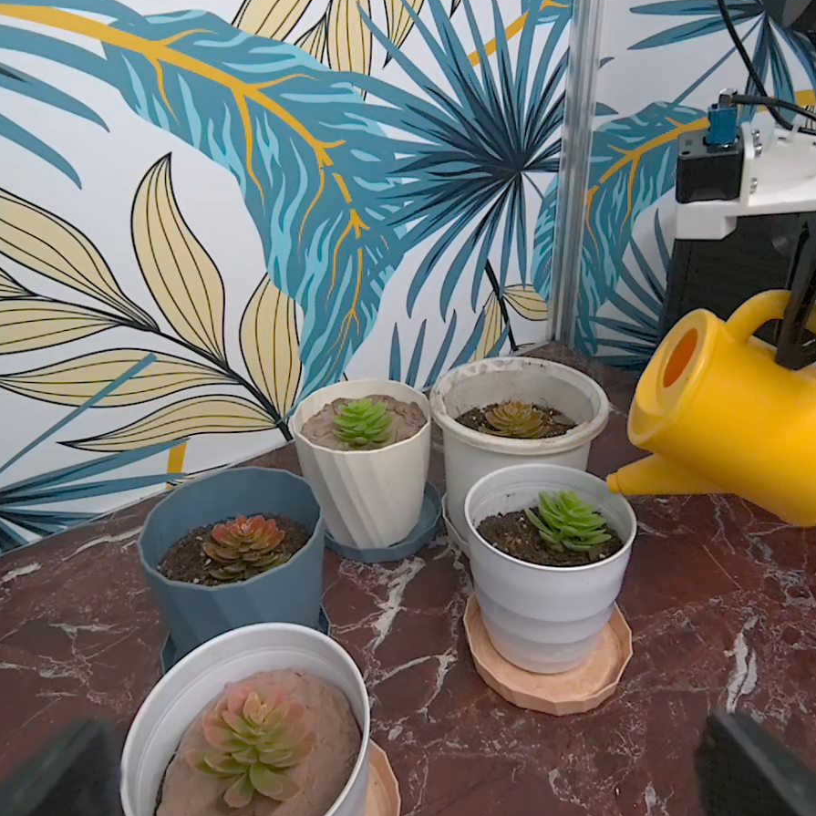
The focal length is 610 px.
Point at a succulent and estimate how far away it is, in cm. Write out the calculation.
Pixel: (257, 730)
Edges: (203, 732), (299, 762)
Span in pixels = √((299 - 203)² + (762 - 732)²) = 101 px
Actual span ≈ 5.4 cm
Depth = focal length · actual span / span in pixels = 610 · 5.4 / 101 = 32.6 cm
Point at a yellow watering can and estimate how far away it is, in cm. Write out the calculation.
Pixel: (756, 430)
Edges: (739, 495), (777, 290)
Span in pixels = √((777 - 739)² + (495 - 290)²) = 208 px
Actual span ≈ 12.2 cm
Depth = focal length · actual span / span in pixels = 610 · 12.2 / 208 = 35.8 cm
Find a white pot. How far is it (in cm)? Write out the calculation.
Pixel: (543, 605)
Edges: (470, 546), (619, 589)
Span in pixels = √((619 - 470)² + (589 - 546)²) = 155 px
Actual span ≈ 11.0 cm
Depth = focal length · actual span / span in pixels = 610 · 11.0 / 155 = 43.3 cm
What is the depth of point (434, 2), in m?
0.77
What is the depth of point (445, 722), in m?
0.46
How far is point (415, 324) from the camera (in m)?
0.91
